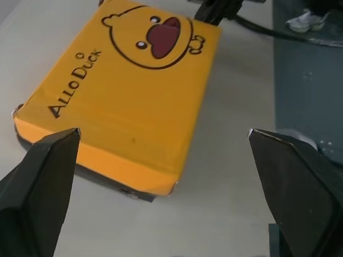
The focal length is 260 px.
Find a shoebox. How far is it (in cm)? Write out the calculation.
Position in the image: (124, 78)
Endpoints: (51, 68), (198, 115)
Size in pixels = √((198 - 51)² + (115 - 68)²) = 154 px
Actual size ≈ 12.6 cm
Depth = focal length × actual size / size in pixels = 260 × 12.6 / 154 = 21.3 cm
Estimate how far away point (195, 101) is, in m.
0.22
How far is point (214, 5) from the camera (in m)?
0.32
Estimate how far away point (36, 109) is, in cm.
19.2
